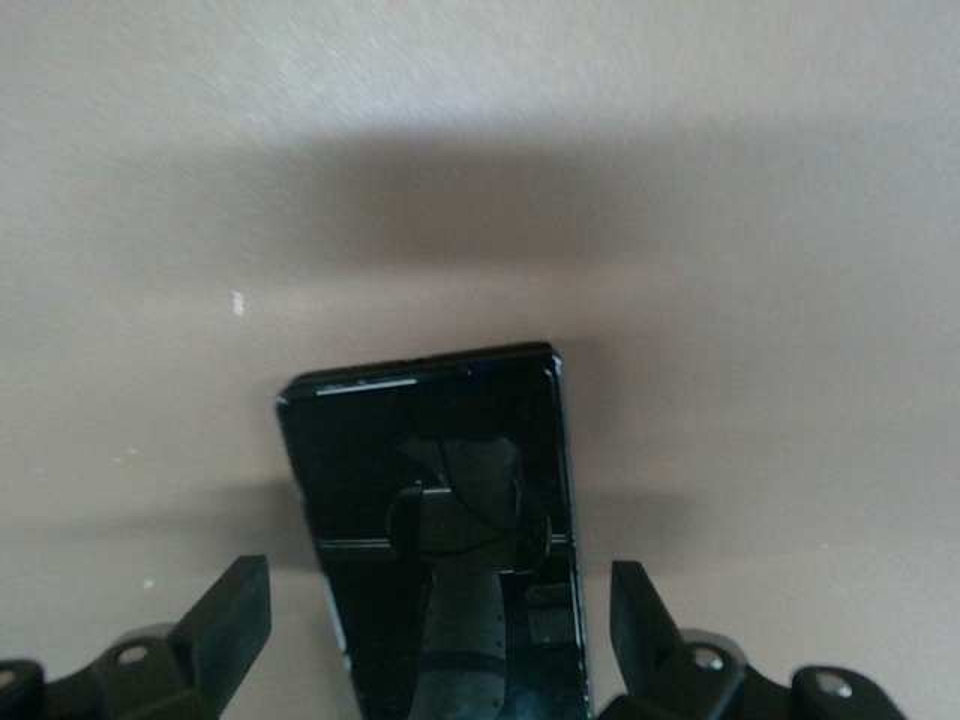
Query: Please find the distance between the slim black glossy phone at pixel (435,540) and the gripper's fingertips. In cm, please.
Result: The slim black glossy phone at pixel (435,540) sits 1.5 cm from the gripper's fingertips.
